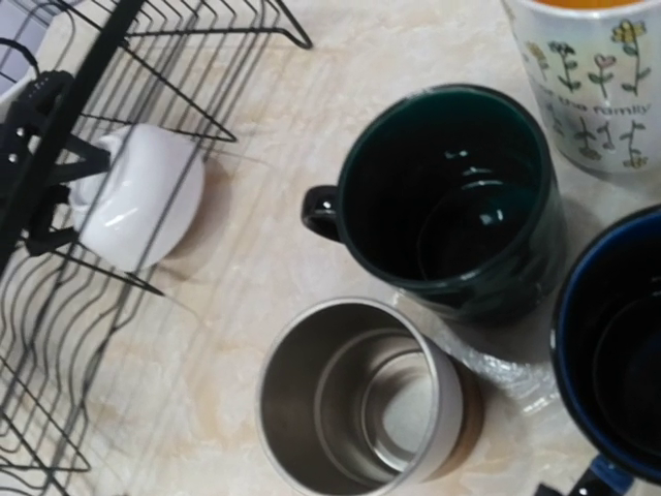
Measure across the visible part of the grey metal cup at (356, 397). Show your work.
True size ≈ 8.2 cm
Edge pixels: (258, 397), (463, 397)
Apparent size = 463 − 258 = 205 px
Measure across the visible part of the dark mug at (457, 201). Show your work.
True size ≈ 8.3 cm
Edge pixels: (396, 287), (525, 109)
Apparent size = √((525 − 396)² + (287 − 109)²) = 220 px
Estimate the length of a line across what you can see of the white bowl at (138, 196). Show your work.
True size ≈ 10.1 cm
Edge pixels: (97, 254), (176, 135)
Apparent size = √((176 − 97)² + (254 − 135)²) = 143 px
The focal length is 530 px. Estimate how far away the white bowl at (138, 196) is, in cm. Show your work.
Distance = focal length × true size ÷ apparent size = 530 × 10.1 ÷ 143 = 37.4 cm
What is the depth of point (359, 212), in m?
0.230
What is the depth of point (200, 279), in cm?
36.8
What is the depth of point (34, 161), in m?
0.250
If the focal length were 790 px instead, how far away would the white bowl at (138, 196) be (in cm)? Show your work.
Distance = focal length × true size ÷ apparent size = 790 × 10.1 ÷ 143 = 55.8 cm
